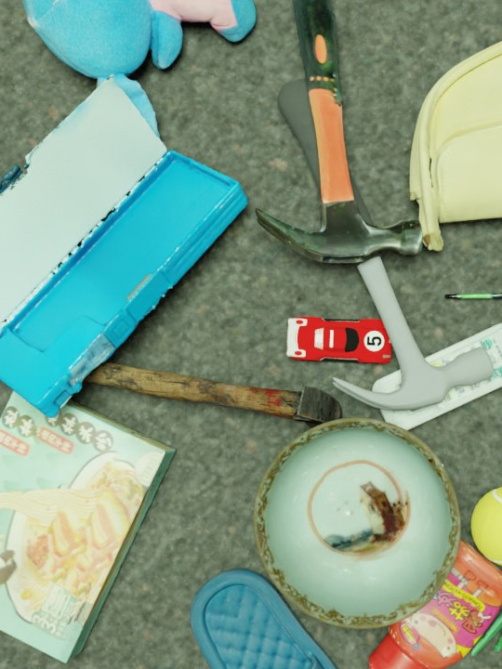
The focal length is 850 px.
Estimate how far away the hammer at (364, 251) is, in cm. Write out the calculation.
Edges: (281, 90), (440, 401)
True size parallel to the image plane ≈ 29.9 cm
Size in pixels = √((440 − 281)² + (401 − 90)²) = 349 px
Distance = focal length × true size / size in pixels = 850 × 29.9 / 349 = 72.8 cm
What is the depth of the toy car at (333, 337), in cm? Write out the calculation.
Edges: (286, 340), (391, 343)
True size parallel to the image plane ≈ 9.1 cm
Size in pixels = √((391 − 286)² + (343 − 340)²) = 105 px
Distance = focal length × true size / size in pixels = 850 × 9.1 / 105 = 73.7 cm
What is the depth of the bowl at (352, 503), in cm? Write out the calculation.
Edges: (357, 418), (357, 629)
True size parallel to the image plane ≈ 17.2 cm
Size in pixels = 629 − 418 = 211 px
Distance = focal length × true size / size in pixels = 850 × 17.2 / 211 = 69.3 cm
